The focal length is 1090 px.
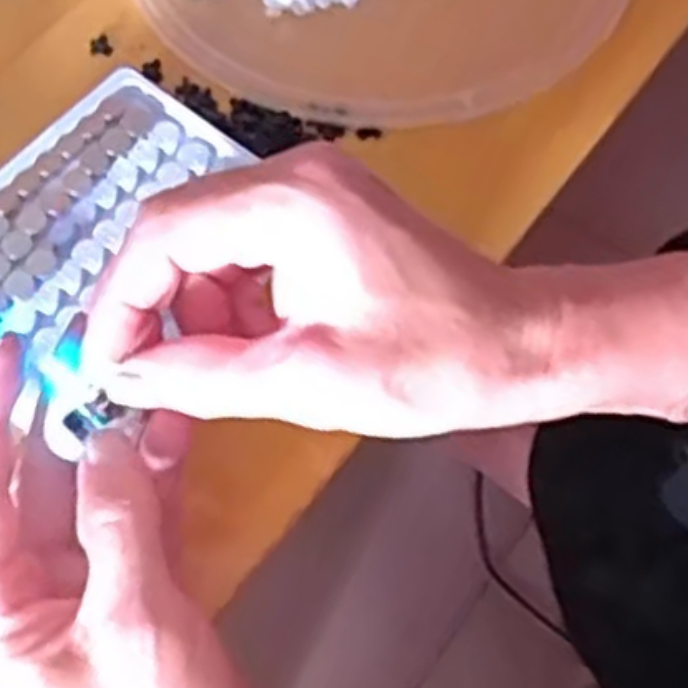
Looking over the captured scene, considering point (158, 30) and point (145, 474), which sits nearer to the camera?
point (145, 474)

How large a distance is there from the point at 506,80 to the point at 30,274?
0.222 meters

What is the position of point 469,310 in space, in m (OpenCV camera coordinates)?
(0.033, -0.009, 0.306)

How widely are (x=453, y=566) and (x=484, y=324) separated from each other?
590 millimetres

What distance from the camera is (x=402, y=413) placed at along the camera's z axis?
0.993 ft

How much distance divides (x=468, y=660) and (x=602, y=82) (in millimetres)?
507

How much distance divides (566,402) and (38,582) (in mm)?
158

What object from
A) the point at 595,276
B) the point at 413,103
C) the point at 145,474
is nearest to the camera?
the point at 145,474

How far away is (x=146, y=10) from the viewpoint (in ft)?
1.502

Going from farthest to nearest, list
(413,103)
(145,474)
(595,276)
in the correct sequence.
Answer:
(413,103) → (595,276) → (145,474)

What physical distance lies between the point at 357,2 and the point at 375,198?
20.9 centimetres

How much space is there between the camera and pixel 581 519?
24.01 inches

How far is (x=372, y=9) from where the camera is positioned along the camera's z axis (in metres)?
0.475

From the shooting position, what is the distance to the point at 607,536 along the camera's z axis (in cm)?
60.5

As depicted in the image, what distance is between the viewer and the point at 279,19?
1.534 ft

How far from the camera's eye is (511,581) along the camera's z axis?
0.871 meters

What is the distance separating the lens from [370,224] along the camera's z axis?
289mm

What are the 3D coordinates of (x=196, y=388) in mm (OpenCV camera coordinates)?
(-42, 13, 305)

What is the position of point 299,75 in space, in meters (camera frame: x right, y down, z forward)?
(-0.019, -0.112, 0.450)

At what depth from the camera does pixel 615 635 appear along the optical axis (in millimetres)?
651

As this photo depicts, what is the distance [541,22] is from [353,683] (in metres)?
0.522

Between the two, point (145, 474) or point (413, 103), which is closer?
point (145, 474)
